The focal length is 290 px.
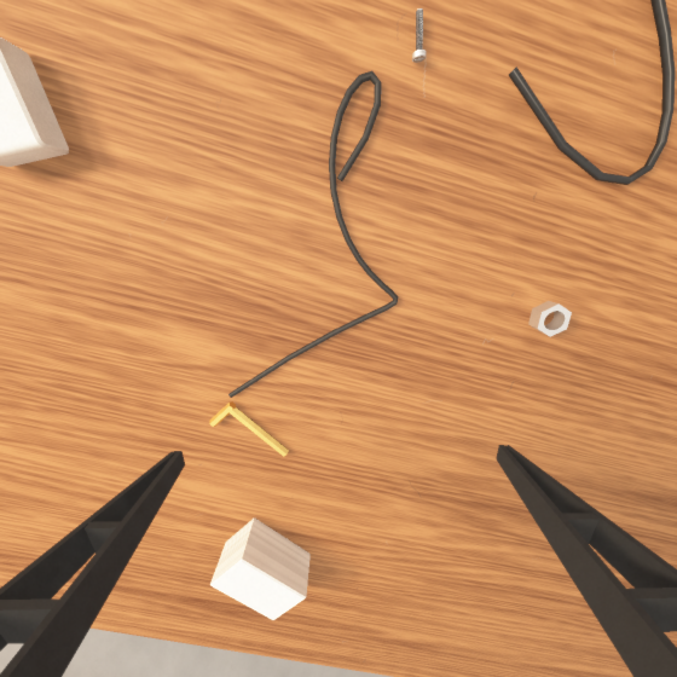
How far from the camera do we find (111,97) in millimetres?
132

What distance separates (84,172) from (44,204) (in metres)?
0.029

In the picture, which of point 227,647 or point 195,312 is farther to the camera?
point 227,647

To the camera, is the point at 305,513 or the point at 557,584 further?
the point at 557,584

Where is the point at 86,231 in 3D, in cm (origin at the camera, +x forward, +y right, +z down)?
(15.2, -13.1, -5.6)

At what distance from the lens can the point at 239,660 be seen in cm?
37.4

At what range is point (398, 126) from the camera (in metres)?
0.135

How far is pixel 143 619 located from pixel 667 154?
1.616ft

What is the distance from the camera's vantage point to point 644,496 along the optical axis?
8.29 inches

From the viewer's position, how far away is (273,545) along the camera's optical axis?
0.701ft

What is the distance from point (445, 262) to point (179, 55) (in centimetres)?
15.4

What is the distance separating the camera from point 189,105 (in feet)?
0.437

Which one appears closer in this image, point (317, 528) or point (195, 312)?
point (195, 312)

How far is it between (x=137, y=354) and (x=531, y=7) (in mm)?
255

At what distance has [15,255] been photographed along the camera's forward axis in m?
0.156

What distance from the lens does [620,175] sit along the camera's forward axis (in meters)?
0.139

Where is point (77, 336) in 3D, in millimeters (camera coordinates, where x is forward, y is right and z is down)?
(172, -153, -1)
